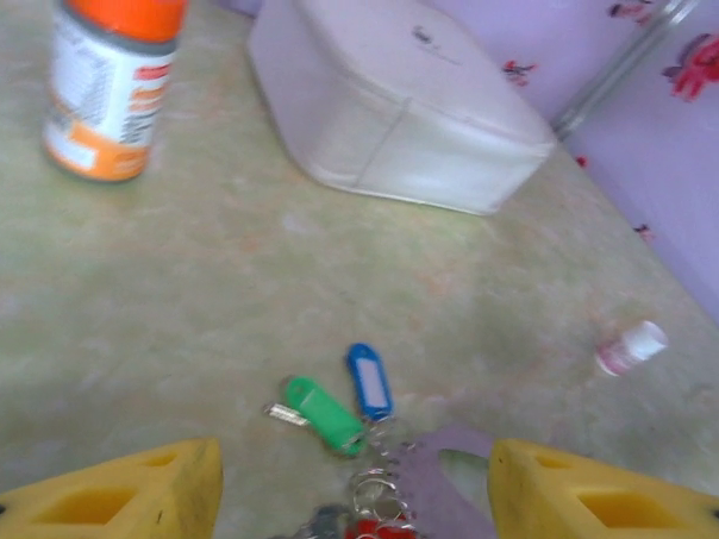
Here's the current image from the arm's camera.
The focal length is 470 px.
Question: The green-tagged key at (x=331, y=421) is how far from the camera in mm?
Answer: 230 mm

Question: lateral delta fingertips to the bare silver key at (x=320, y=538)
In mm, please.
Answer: 14 mm to the left

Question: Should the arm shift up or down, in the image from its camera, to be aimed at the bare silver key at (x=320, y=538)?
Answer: down

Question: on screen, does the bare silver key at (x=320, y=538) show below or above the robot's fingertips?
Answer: below

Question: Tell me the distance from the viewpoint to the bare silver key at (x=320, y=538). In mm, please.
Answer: 202 mm

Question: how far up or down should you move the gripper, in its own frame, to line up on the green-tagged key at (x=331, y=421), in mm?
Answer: 98 mm down

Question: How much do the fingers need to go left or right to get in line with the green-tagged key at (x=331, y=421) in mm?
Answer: 12 mm to the left

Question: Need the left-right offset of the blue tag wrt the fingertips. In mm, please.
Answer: 5 mm to the right

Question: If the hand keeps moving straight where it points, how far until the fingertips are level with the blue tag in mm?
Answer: 147 mm

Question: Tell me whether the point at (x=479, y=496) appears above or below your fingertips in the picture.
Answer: below

